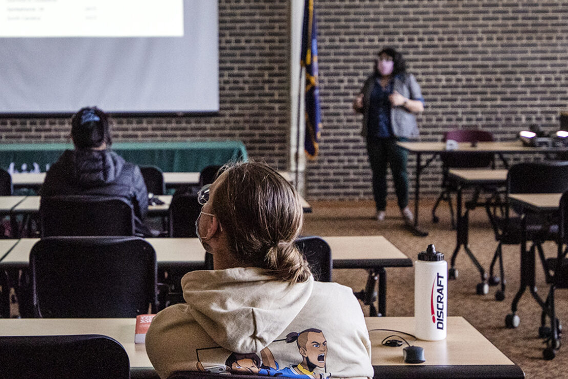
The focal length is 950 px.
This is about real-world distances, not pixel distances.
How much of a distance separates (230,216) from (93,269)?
148 centimetres

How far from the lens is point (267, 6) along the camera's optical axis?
946 cm

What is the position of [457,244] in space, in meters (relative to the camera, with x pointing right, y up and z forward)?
(1.19, -0.38, 6.76)

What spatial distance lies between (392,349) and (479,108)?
305 inches

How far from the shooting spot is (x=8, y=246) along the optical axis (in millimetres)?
3764

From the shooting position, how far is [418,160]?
8359 millimetres

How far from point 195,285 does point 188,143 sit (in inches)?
265

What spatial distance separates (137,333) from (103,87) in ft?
23.1

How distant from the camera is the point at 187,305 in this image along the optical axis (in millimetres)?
1900

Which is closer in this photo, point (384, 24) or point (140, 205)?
point (140, 205)

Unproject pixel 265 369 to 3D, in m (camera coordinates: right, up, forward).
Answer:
(-0.04, -0.34, 1.79)

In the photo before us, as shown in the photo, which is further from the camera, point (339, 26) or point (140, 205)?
point (339, 26)

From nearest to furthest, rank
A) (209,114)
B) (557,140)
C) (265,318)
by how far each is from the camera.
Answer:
(265,318)
(557,140)
(209,114)

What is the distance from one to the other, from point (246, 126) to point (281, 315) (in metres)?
7.78

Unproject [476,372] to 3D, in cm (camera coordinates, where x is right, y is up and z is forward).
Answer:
(44, -43, 227)

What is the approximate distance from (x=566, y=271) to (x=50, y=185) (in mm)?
2526

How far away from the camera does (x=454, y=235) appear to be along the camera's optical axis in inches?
326

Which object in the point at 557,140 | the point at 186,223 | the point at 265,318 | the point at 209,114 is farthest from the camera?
the point at 209,114

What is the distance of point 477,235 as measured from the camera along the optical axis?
8293 mm

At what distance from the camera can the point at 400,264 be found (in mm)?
3567

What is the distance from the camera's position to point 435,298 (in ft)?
8.13

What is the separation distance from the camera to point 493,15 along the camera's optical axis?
9.84 metres

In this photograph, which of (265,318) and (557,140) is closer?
(265,318)
